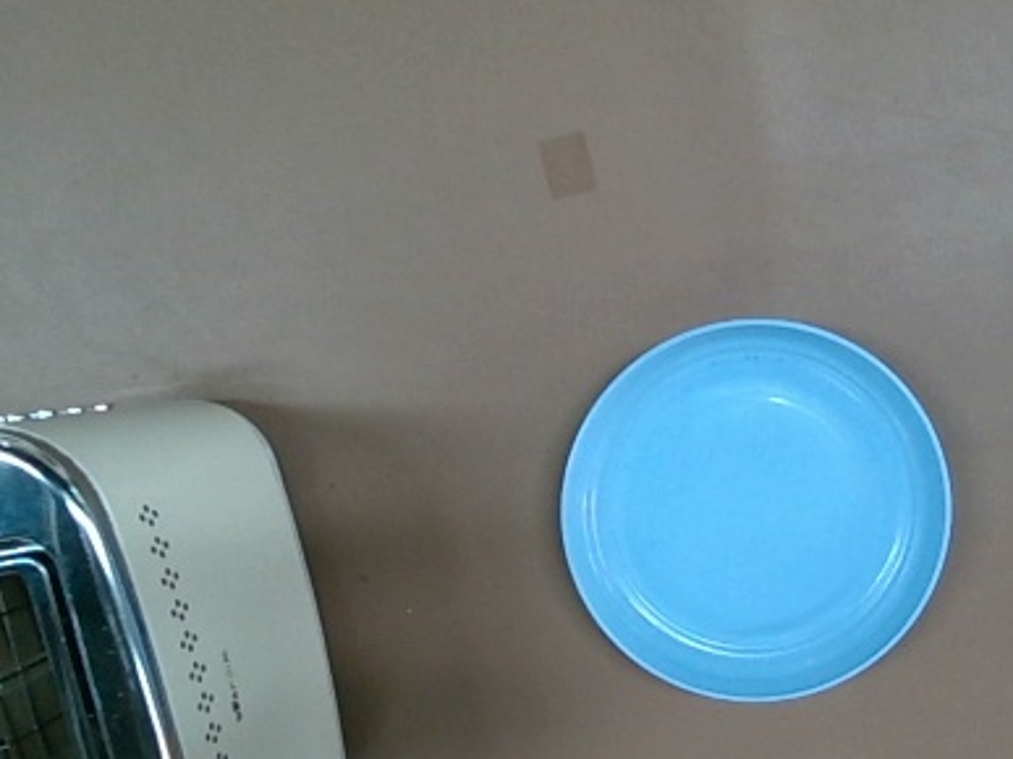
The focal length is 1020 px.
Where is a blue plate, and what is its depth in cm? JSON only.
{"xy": [757, 490], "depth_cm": 53.2}
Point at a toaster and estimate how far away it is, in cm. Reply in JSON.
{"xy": [92, 579], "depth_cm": 36.8}
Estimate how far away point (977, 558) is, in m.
0.543
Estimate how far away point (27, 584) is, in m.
0.368
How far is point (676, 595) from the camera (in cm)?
54.2
